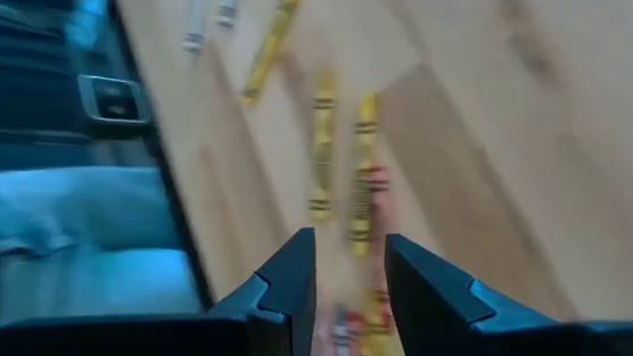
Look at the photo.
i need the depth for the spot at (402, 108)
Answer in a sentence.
The spot at (402, 108) appears at a camera distance of 20.2 centimetres.
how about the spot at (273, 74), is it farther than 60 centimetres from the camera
No
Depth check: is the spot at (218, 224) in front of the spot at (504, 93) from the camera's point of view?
No
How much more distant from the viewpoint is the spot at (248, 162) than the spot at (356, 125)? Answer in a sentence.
From the camera, the spot at (248, 162) is more distant than the spot at (356, 125) by 5.2 centimetres.
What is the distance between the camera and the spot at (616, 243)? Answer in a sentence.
The camera sees the spot at (616, 243) at a depth of 14.9 centimetres.
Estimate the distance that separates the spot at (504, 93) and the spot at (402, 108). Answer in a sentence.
The segment joining the spot at (504, 93) and the spot at (402, 108) has a length of 5.1 centimetres.
